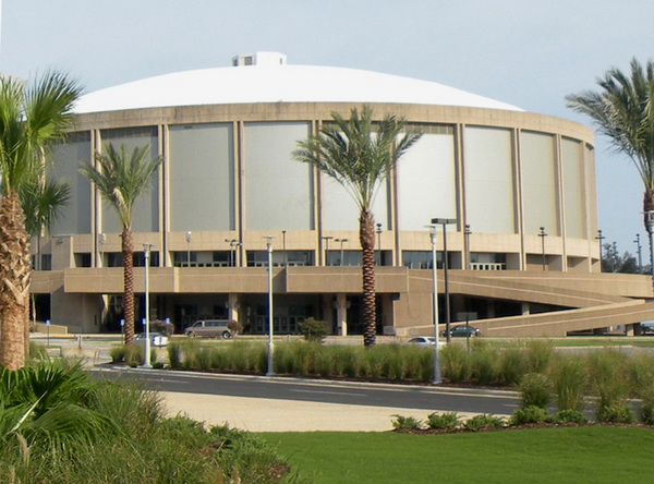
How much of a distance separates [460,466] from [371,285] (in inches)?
1131

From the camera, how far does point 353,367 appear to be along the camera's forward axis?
111ft

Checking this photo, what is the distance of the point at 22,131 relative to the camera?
16.5 meters

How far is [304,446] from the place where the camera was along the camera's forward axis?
14227mm

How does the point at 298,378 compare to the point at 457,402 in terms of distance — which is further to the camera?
the point at 298,378

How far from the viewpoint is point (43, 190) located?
1303 inches

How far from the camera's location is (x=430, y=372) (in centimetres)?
3120

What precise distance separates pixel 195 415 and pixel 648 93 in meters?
25.8

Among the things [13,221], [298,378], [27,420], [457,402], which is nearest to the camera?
[27,420]

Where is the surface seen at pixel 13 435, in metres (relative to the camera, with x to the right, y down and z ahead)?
(-2.80, 1.73, 8.80)

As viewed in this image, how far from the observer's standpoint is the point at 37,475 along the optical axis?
730cm

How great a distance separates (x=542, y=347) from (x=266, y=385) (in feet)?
31.3

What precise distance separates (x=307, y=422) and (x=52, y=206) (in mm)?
16901

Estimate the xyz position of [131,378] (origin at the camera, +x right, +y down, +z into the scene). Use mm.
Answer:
(-2588, 1810, 13031)

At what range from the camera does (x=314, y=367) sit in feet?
117

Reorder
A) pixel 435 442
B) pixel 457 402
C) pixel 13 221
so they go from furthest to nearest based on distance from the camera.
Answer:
pixel 457 402 > pixel 13 221 > pixel 435 442

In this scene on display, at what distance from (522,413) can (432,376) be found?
48.4 feet

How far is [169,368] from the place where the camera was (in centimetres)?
4100

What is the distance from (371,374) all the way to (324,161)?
48.3ft

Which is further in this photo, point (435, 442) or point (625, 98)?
point (625, 98)

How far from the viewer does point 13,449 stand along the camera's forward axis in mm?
8312

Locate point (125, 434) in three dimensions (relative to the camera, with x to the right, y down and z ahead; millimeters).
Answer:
(-1925, 1842, 9430)

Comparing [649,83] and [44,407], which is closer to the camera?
[44,407]
